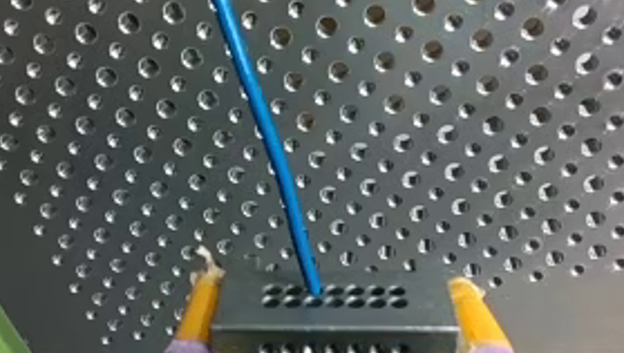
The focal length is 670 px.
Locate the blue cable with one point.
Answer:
(256, 99)

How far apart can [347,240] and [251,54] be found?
0.347 ft

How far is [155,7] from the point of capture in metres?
0.281

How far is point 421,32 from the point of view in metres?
0.277

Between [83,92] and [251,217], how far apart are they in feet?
0.315

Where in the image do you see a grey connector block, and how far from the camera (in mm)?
(336,313), 113 mm

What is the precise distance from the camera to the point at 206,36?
286 millimetres

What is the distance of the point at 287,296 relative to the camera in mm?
118

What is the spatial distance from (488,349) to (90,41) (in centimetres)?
23.5

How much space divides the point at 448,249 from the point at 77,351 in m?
0.224

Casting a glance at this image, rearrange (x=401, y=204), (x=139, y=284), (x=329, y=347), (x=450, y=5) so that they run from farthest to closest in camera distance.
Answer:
(x=139, y=284) > (x=401, y=204) > (x=450, y=5) > (x=329, y=347)

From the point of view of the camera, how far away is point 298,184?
0.321m

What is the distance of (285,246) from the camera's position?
342 mm

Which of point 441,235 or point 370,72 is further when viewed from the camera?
point 441,235

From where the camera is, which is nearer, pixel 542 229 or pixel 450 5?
pixel 450 5

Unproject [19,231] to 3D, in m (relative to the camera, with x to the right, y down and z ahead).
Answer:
(-0.150, 0.028, 0.349)

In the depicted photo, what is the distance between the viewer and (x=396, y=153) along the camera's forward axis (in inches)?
12.09

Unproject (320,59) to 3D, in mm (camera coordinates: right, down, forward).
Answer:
(4, -50, 286)

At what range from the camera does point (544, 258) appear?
0.331 metres
